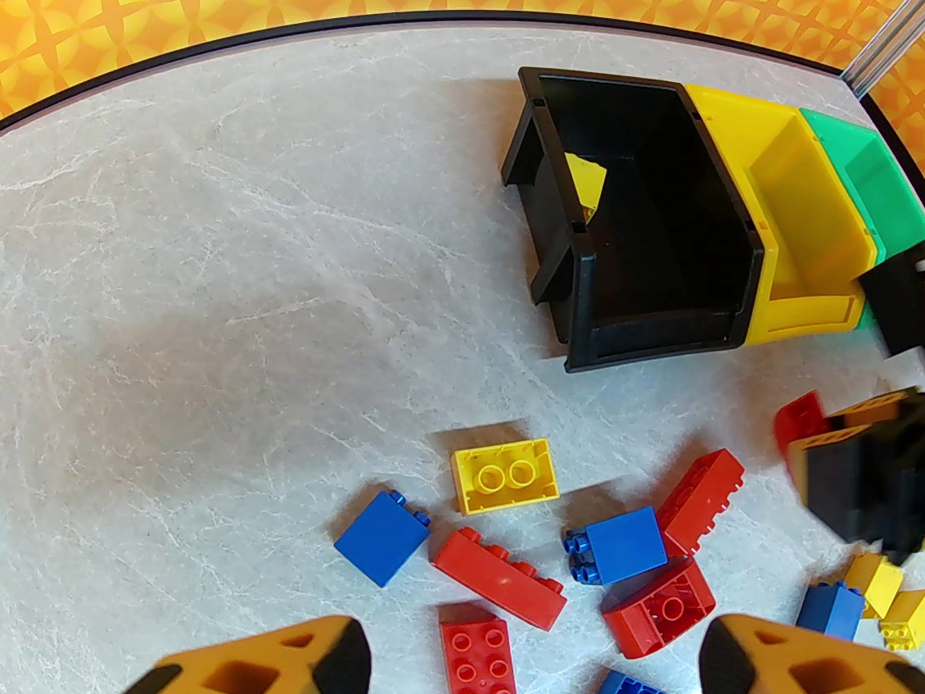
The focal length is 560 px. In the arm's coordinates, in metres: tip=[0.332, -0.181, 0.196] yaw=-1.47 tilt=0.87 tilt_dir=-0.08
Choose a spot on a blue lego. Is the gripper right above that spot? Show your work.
Blue lego: pixel (380, 541)
Where the gripper would land: (415, 589)
Gap right in the image ≈ -0.019 m
Gap up in the image ≈ 0.023 m
Image right, in the arm's axes = (cos(yaw), sin(yaw)) = (cos(-1.47), sin(-1.47)) = (0.101, -0.995)
Image up, in the arm's axes = (-sin(yaw), cos(yaw)) = (0.995, 0.101)
Move = gap right × image right + gap up × image up = -0.019 × (0.101, -0.995) + 0.023 × (0.995, 0.101) = (0.021, 0.021) m
Target = tip + move = (0.332, -0.181) + (0.021, 0.021) = (0.353, -0.160) m
Distance to move = √(0.021² + 0.021²) = 0.030 m
Lined up (within 0.02 m)? 0.030 ≥ 0.02, so no
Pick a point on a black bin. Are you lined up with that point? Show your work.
Black bin: pixel (660, 275)
Where the gripper would land: (415, 589)
Gap right in the image ≈ 0.151 m
Gap up in the image ≈ 0.196 m
Image right, in the arm's axes = (cos(yaw), sin(yaw)) = (cos(-1.47), sin(-1.47)) = (0.101, -0.995)
Image up, in the arm's axes = (-sin(yaw), cos(yaw)) = (0.995, 0.101)
Move = gap right × image right + gap up × image up = 0.151 × (0.101, -0.995) + 0.196 × (0.995, 0.101) = (0.210, -0.130) m
Target = tip + move = (0.332, -0.181) + (0.210, -0.130) = (0.542, -0.311) m
Distance to move = √(0.210² + (-0.130)²) = 0.247 m
Lined up (within 0.02 m)? 0.247 ≥ 0.02, so no
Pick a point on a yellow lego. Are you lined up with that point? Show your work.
Yellow lego: pixel (507, 474)
Where the gripper would land: (415, 589)
Gap right in the image ≈ 0.044 m
Gap up in the image ≈ 0.060 m
Image right, in the arm's axes = (cos(yaw), sin(yaw)) = (cos(-1.47), sin(-1.47)) = (0.101, -0.995)
Image up, in the arm's axes = (-sin(yaw), cos(yaw)) = (0.995, 0.101)
Move = gap right × image right + gap up × image up = 0.044 × (0.101, -0.995) + 0.060 × (0.995, 0.101) = (0.064, -0.038) m
Target = tip + move = (0.332, -0.181) + (0.064, -0.038) = (0.396, -0.219) m
Distance to move = √(0.064² + (-0.038)²) = 0.074 m
Lined up (within 0.02 m)? 0.074 ≥ 0.02, so no
